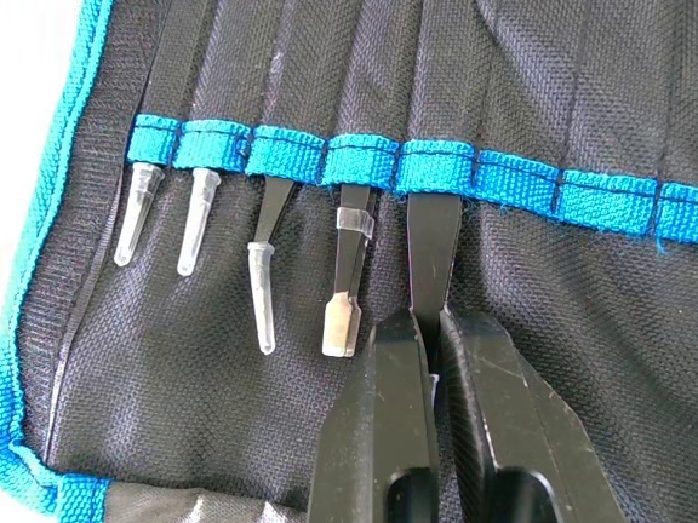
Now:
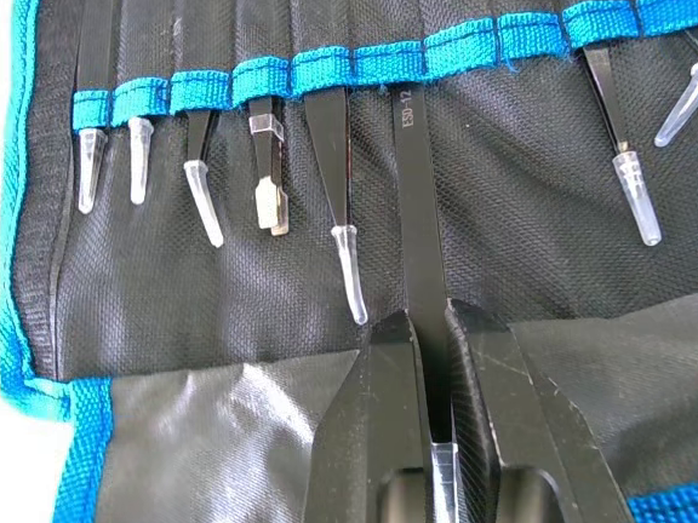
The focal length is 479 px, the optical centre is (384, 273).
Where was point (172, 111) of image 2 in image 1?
[248, 172]
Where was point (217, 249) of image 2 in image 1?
[265, 354]
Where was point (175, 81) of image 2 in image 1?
[259, 135]
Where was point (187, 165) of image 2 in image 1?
[252, 245]
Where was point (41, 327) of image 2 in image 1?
[42, 392]
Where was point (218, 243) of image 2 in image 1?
[268, 347]
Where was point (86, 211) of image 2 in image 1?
[122, 264]
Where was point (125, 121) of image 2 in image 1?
[190, 167]
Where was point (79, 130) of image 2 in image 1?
[134, 161]
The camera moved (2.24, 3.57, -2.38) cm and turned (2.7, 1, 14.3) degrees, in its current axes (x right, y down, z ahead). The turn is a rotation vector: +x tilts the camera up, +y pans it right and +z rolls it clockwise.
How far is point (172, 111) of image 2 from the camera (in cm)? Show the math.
Same point in image 1: (248, 172)
Lens distortion: small
With the camera's turn undone = (248, 172) rotated by (-2.7, -1, -14.3) degrees = (222, 232)
Parallax in y = 232 − 111 = 121 px
Pixels from centre = 232 − 273 = -41 px
Depth = (focal length × move down − pixels from centre × move ahead) ÷ parallax = (479 × 3.57 − (-41) × (-2.38)) ÷ 121 = (1710.03 − 97.58) ÷ 121 = 1612.45 ÷ 121 = 13.3 cm
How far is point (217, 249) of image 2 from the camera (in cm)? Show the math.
Same point in image 1: (265, 354)
Lens distortion: small
With the camera's turn undone = (265, 354) rotated by (-2.7, -1, -14.3) degrees = (282, 406)
Parallax in y = 406 − 249 = 157 px
Pixels from centre = 406 − 273 = 133 px
Depth = (focal length × move down − pixels from centre × move ahead) ÷ parallax = (479 × 3.57 − 133 × (-2.38)) ÷ 157 = (1710.03 − (-316.54)) ÷ 157 = 2026.57 ÷ 157 = 12.9 cm
